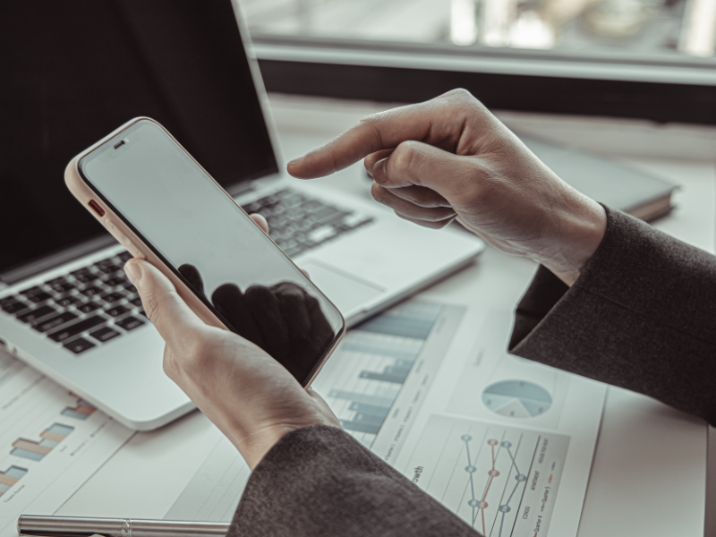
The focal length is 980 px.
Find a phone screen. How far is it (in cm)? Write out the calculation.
Location: (213, 245)
Endpoints: (107, 141), (324, 354)
Size in the image = √((324 − 107)² + (354 − 141)²) = 304 px
Actual size ≈ 14.6 cm
Distance from the camera = focal length × actual size / size in the image = 980 × 14.6 / 304 = 47.1 cm
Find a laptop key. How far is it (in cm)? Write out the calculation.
Location: (77, 328)
Endpoints: (50, 338), (104, 318)
Size in the image = √((104 − 50)² + (338 − 318)²) = 58 px
Actual size ≈ 3.1 cm
Distance from the camera = focal length × actual size / size in the image = 980 × 3.1 / 58 = 52.4 cm
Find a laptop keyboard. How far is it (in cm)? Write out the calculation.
Location: (303, 220)
Endpoints: (242, 208), (371, 221)
Size in the image = √((371 − 242)² + (221 − 208)²) = 130 px
Actual size ≈ 8.7 cm
Distance from the camera = focal length × actual size / size in the image = 980 × 8.7 / 130 = 65.6 cm
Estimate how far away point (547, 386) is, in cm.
51.5
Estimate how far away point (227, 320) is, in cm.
45.7
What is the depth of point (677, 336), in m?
0.48
